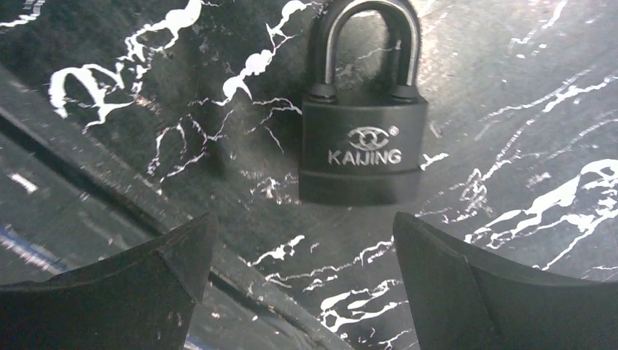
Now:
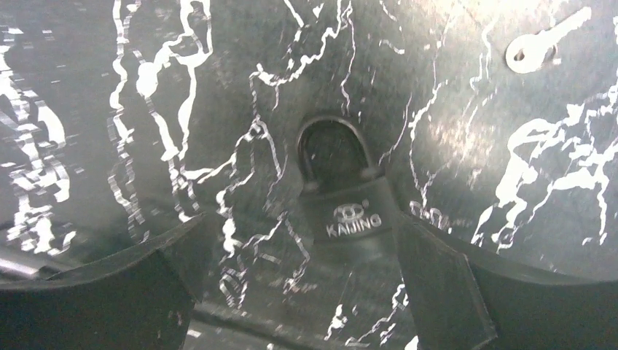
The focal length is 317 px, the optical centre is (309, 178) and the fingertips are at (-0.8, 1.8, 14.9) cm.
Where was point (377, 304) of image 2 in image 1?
[343, 250]
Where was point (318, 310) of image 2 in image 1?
[271, 230]
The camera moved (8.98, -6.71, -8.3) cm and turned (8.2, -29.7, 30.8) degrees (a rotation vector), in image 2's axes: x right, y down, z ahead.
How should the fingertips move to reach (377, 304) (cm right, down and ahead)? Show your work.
In image 1: (343, 250)
Lens distortion: small
Without the rotation = (343, 250) rotated by (-8.2, 29.7, -30.8) degrees = (597, 234)
Disparity in x = 597 − 377 = 220 px
Pixels from centre = 597 − 309 = 288 px
Depth = (focal length × move right − pixels from centre × move ahead) ÷ disparity = (317 × 8.98 − 288 × (-8.3)) ÷ 220 = (2846.66 − (-2390.4)) ÷ 220 = 5237.06 ÷ 220 = 23.8 cm
Right of the camera = (x − centre x) × depth ÷ focal length = (377 − 309) × 23.8 ÷ 317 = 5.1 cm
Down from the camera = (y − centre y) × depth ÷ focal length = (304 − 178) × 23.8 ÷ 317 = 9.5 cm
Offset = (right, down, depth) − fingertips = (5.1, 9.5, 23.8) − (-0.8, 1.8, 14.9) = (5.9, 7.7, 8.9) cm
Would the fingertips close on that exact spot? no
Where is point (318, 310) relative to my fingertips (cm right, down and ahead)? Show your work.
In image 1: (271, 230)
Lens distortion: small
Without the rotation = (271, 230) rotated by (-8.2, 29.7, -30.8) degrees = (488, 251)
Disparity in x = 488 − 318 = 170 px
Pixels from centre = 488 − 309 = 179 px
Depth = (focal length × move right − pixels from centre × move ahead) ÷ disparity = (317 × 8.98 − 179 × (-8.3)) ÷ 170 = (2846.66 − (-1485.7)) ÷ 170 = 4332.36 ÷ 170 = 25.5 cm
Right of the camera = (x − centre x) × depth ÷ focal length = (318 − 309) × 25.5 ÷ 317 = 0.7 cm
Down from the camera = (y − centre y) × depth ÷ focal length = (310 − 178) × 25.5 ÷ 317 = 10.6 cm
Offset = (right, down, depth) − fingertips = (0.7, 10.6, 25.5) − (-0.8, 1.8, 14.9) = (1.5, 8.8, 10.6) cm
Would the fingertips close on that exact spot? no
